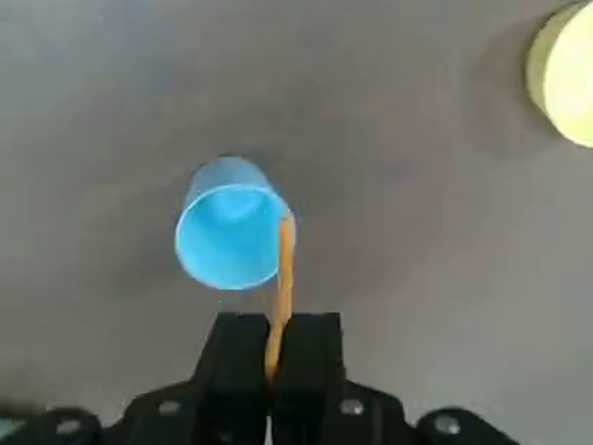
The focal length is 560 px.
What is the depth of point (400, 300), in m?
0.507
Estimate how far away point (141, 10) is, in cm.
37.7
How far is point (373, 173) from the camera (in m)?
0.456
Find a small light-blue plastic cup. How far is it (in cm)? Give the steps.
Pixel: (226, 242)
Edge pixels: (218, 287), (246, 160)
Apparent size = √((246 − 218)² + (287 − 160)²) = 130 px
Physical size ≈ 9.4 cm
Distance = focal length × physical size ÷ apparent size = 560 × 9.4 ÷ 130 = 40.5 cm
